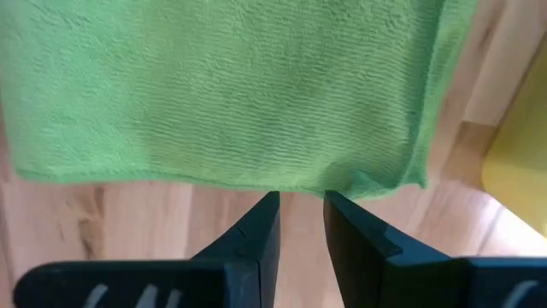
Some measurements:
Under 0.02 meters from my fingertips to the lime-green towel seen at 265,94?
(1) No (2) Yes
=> (1)
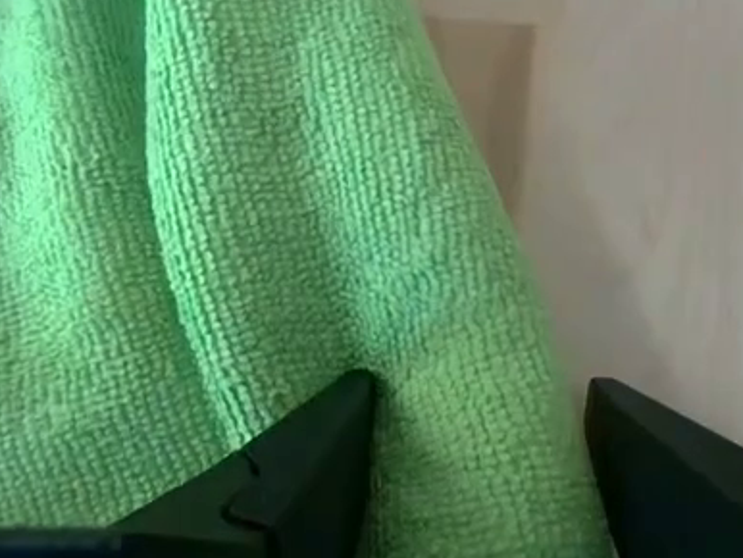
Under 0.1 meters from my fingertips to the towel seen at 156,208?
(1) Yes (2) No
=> (1)
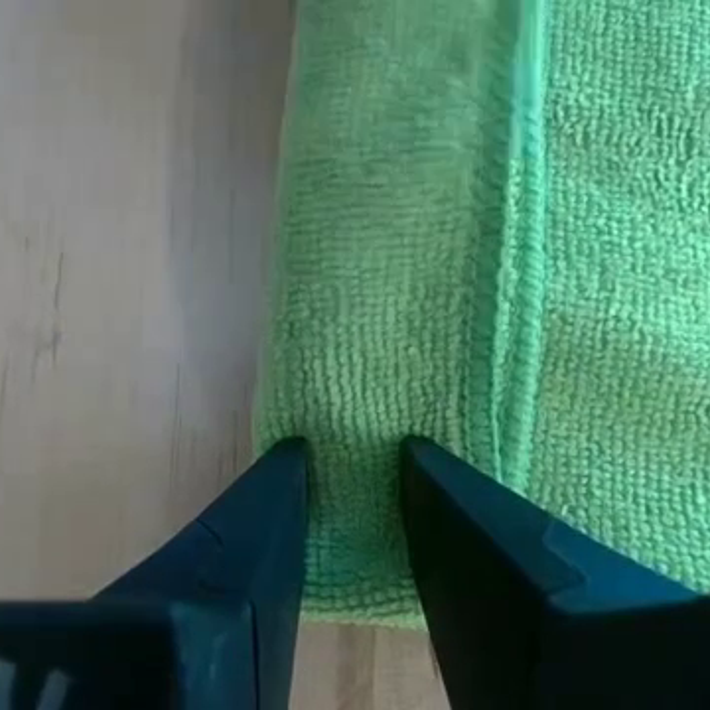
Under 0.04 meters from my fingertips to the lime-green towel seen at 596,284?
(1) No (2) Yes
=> (1)
